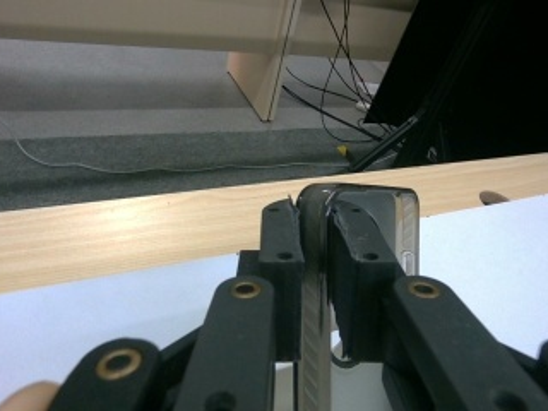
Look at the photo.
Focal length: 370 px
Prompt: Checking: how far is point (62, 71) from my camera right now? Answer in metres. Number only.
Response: 1.815

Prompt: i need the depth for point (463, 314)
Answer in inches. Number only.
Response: 2.5

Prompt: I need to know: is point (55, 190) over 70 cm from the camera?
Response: yes

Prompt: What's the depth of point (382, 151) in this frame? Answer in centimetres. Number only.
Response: 151.2

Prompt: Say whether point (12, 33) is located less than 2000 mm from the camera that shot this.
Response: yes

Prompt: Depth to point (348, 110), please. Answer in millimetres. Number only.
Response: 2090

